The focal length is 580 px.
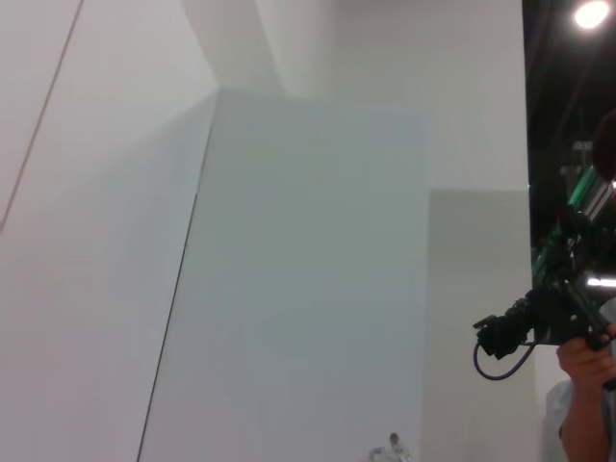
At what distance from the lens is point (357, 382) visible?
86.5 centimetres

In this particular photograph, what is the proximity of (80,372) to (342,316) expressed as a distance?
392 mm

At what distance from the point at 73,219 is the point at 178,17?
415 mm

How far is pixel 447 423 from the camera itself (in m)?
1.856

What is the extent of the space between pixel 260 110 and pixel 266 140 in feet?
0.210

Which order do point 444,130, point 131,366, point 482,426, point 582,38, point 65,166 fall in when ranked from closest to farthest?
point 65,166 → point 131,366 → point 482,426 → point 444,130 → point 582,38

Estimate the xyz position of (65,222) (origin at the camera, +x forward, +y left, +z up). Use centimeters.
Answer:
(64.1, 25.6, 1.2)

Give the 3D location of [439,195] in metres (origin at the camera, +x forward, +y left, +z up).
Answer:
(2.220, -0.521, 0.143)

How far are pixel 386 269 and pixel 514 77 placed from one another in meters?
1.789

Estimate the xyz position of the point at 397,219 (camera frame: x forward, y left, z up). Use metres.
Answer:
(0.975, -0.160, 0.023)

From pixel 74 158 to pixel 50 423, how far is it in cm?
28.7

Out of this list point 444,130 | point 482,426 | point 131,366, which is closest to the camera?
point 131,366

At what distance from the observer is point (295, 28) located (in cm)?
187.9

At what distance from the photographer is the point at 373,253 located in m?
0.950

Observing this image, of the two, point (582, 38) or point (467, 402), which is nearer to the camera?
point (467, 402)

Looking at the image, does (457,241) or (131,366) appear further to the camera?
(457,241)

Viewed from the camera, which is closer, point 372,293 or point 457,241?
point 372,293

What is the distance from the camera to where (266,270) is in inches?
37.11

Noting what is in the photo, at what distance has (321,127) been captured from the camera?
104.6 centimetres

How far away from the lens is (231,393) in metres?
0.865

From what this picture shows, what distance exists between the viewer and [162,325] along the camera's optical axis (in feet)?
2.914

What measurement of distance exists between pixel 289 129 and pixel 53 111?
0.494m

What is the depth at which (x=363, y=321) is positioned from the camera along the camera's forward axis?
35.60 inches
